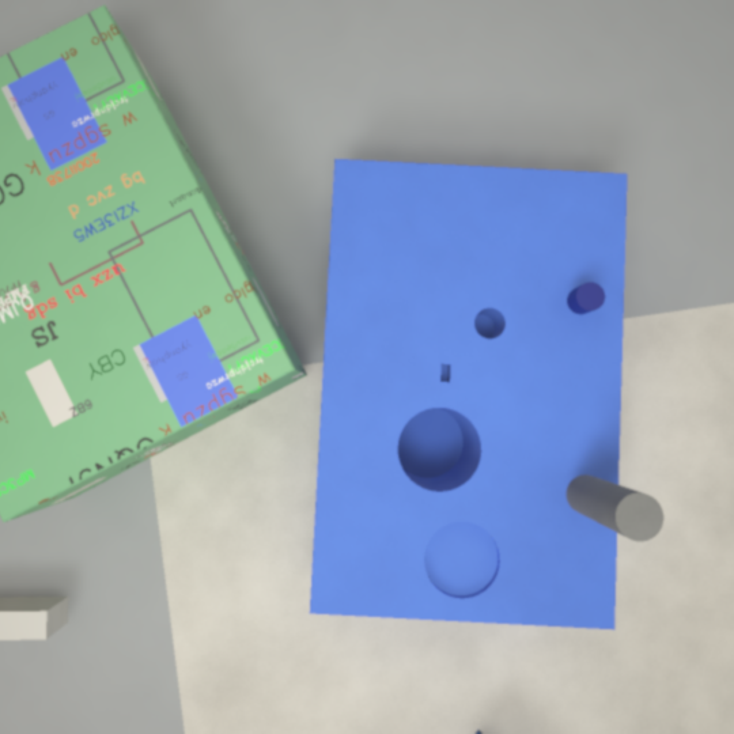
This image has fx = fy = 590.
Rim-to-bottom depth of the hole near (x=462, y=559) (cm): 0.4
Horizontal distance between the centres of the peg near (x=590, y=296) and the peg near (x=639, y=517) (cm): 8.9
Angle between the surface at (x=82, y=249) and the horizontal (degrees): 0
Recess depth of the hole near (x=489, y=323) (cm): 2.2
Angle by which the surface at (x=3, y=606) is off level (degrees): 88
